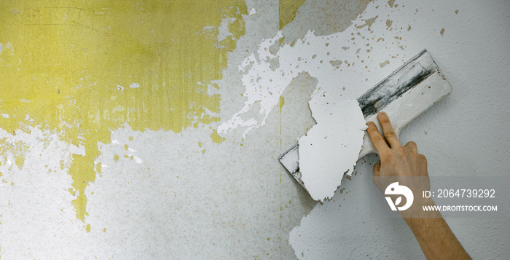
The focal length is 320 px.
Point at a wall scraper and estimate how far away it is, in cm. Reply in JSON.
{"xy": [393, 102], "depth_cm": 60.7}
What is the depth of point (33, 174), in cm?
68.4
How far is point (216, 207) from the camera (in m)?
0.658
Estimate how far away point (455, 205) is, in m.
0.640
